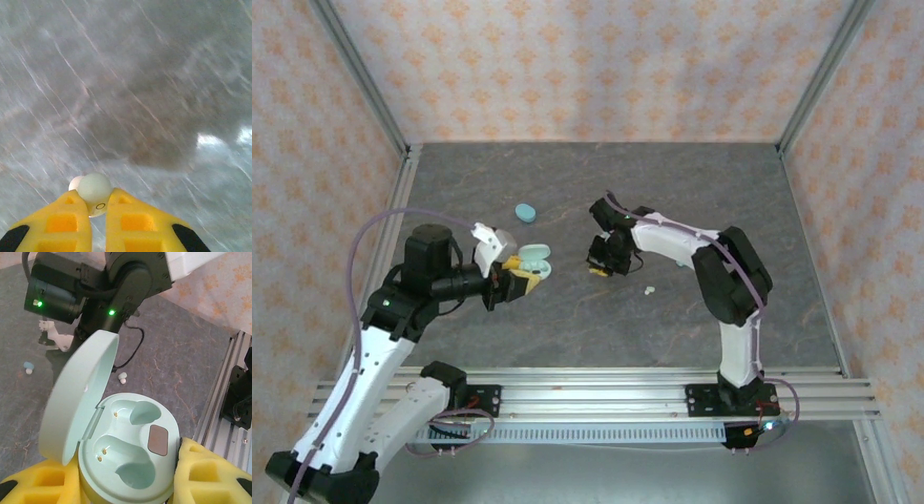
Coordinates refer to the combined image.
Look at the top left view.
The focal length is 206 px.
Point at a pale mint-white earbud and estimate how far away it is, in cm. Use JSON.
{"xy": [95, 190], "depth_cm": 8.2}
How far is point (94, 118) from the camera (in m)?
0.10
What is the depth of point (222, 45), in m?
0.07
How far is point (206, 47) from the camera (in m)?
0.07
